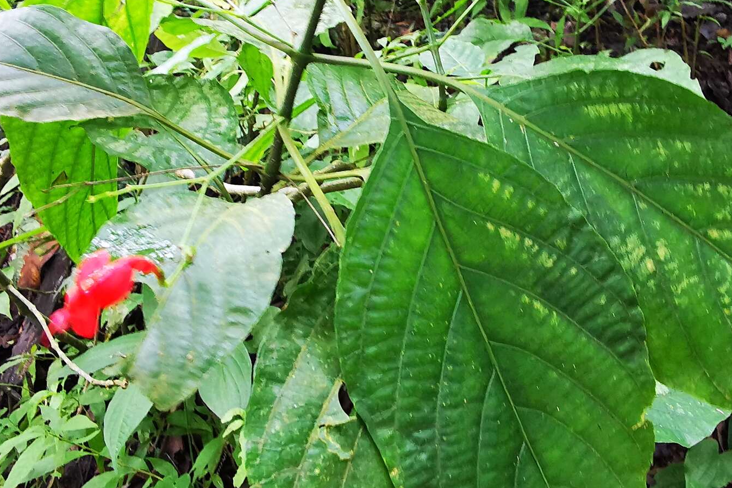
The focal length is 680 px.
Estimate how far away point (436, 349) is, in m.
0.287
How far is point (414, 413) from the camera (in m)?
0.280
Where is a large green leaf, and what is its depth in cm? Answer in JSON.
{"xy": [22, 66], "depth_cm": 33.0}
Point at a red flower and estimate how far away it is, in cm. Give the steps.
Pixel: (98, 291)
Endpoints: (50, 331), (144, 257)
Span in the image = √((144 − 50)² + (331 − 257)²) = 120 px
Real span ≈ 5.2 cm
Distance from the camera = focal length × real span / span in the image = 680 × 5.2 / 120 = 29.5 cm
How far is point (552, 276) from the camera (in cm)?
29.7
